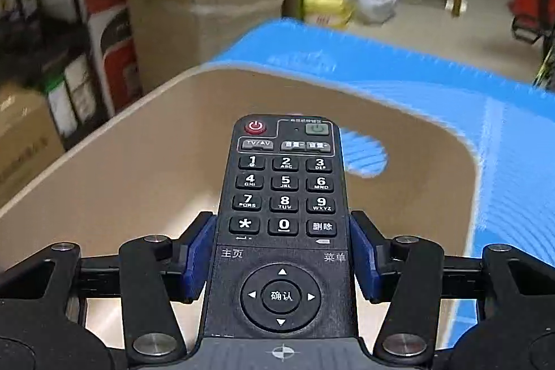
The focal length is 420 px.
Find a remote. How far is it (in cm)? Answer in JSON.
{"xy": [280, 270], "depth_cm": 9.3}
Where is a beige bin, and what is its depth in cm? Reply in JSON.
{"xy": [154, 167], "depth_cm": 28.4}
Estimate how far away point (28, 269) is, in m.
0.074
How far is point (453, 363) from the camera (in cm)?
5.0
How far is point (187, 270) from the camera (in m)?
0.091
